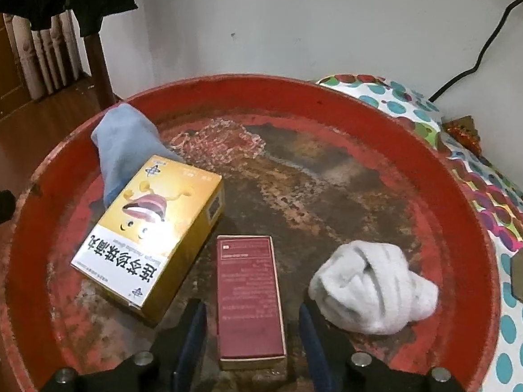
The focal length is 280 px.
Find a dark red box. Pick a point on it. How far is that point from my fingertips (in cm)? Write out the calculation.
Where the fingertips would meet: pixel (253, 308), depth ≈ 12.9 cm
Dark red box: pixel (252, 342), depth ≈ 10.8 cm
Ahead = object depth - fingertip depth = 10.8 - 12.9 = -2.1 cm
Right of the fingertips ≈ -0.1 cm
Down from the fingertips ≈ 0.9 cm
Total distance = √(ahead² + right² + down²) = √((-2.1)² + (-0.1)² + 0.9²) = 2.3 cm
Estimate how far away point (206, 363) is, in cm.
12.8
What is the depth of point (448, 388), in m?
0.056
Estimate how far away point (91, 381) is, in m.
0.064
